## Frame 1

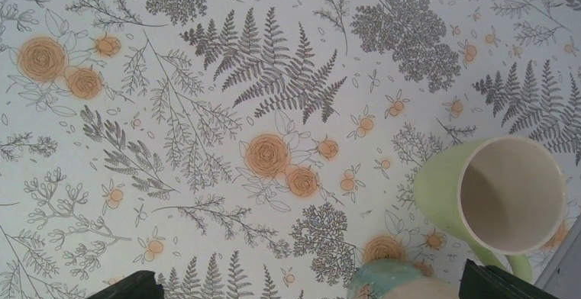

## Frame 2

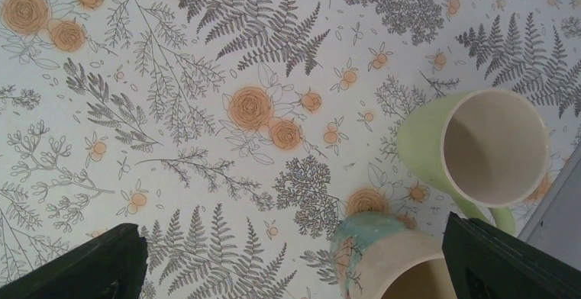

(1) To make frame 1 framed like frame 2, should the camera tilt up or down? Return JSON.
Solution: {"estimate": "down"}
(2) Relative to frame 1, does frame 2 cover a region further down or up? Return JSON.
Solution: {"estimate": "down"}
